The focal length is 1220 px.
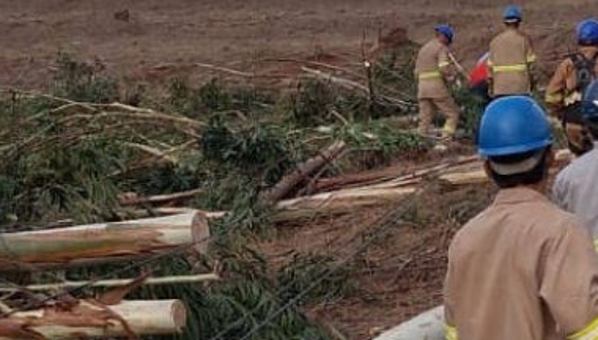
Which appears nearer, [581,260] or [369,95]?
[581,260]

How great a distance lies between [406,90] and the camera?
15414 mm

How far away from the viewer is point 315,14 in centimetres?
2670

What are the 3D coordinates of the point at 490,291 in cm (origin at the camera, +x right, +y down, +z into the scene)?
(52, 33, 332)

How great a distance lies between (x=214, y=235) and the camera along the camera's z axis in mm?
7285

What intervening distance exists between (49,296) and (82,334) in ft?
0.86

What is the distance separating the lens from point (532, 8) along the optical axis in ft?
80.2

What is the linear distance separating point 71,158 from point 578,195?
516cm

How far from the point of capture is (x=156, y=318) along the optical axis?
19.7 feet

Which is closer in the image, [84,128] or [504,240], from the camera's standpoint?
[504,240]

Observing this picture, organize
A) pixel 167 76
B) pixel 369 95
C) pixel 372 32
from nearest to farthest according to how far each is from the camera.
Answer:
1. pixel 369 95
2. pixel 167 76
3. pixel 372 32

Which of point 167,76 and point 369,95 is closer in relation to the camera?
point 369,95

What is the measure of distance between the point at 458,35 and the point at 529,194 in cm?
1984

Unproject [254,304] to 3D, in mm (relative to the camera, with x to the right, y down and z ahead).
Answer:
(-255, 766, 6974)

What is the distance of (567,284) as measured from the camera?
313 centimetres

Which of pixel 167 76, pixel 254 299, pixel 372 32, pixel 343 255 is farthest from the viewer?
pixel 372 32

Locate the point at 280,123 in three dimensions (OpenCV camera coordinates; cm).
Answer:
(-20, -51, 1352)

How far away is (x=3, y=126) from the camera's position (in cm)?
1084

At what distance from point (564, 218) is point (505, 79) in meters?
8.80

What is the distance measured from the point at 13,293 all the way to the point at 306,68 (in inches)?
411

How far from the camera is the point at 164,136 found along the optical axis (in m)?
12.0

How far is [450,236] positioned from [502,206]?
596cm

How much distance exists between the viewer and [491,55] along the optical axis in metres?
12.1
